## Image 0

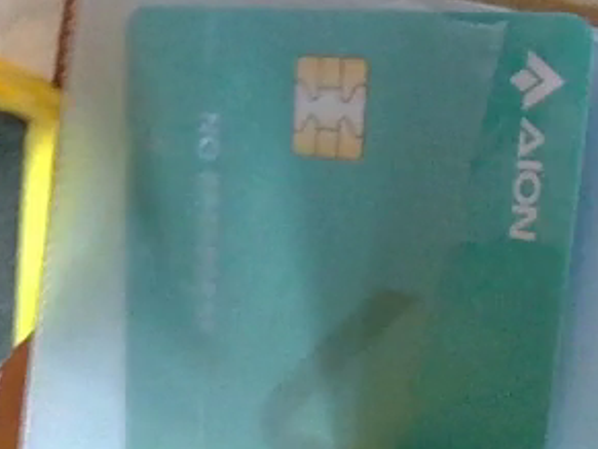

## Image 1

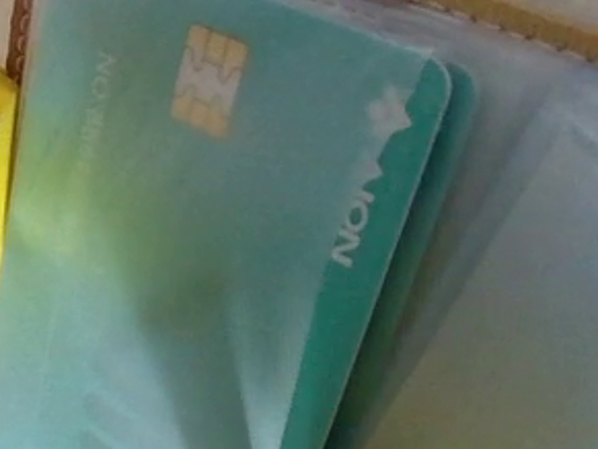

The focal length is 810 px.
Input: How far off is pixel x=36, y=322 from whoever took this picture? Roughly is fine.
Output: Around 108 millimetres.
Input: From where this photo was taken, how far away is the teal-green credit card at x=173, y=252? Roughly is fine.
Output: Around 97 millimetres.
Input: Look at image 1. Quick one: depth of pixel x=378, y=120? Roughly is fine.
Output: Around 81 millimetres.
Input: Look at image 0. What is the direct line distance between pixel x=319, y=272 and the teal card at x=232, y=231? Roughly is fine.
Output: Around 12 millimetres.
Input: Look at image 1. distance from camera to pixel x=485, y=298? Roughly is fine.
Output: Around 87 millimetres.
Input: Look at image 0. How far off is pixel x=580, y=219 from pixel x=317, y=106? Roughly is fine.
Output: Around 31 millimetres.
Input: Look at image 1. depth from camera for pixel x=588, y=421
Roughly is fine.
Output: Around 84 millimetres.
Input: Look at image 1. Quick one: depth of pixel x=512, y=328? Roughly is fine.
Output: Around 87 millimetres.
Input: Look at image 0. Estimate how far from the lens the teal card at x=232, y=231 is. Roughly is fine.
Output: Around 97 millimetres.
